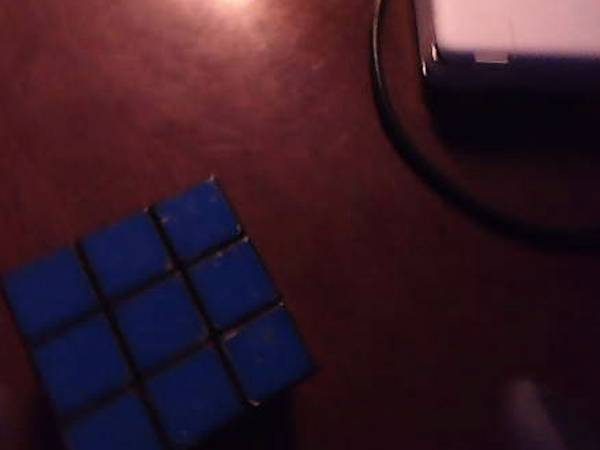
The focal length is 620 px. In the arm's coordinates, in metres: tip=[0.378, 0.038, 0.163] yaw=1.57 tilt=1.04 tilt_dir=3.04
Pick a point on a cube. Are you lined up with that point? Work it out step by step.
Cube: at (158, 326)
Where the gripper would land if lowered straight down: (236, 413)
Offset right in the picture: about -0.020 m
Offset up in the picture: about 0.018 m
Picture right, in the arm's axes = (cos(yaw), sin(yaw)) = (cos(1.57), sin(1.57)) = (0.001, 1.000)
Picture up, in the arm's axes = (-sin(yaw), cos(yaw)) = (-1.000, 0.001)
Move = offset right * picture right + offset up * picture up = -0.020 * (0.001, 1.000) + 0.018 * (-1.000, 0.001) = (-0.018, -0.020) m
Target = tip + move = (0.378, 0.038) + (-0.018, -0.020) = (0.360, 0.018) m
Length of the move = sqrt((-0.018)^2 + (-0.020)^2) = 0.027 m
Lined up (within 0.02 m)? 0.027 >= 0.02, so no
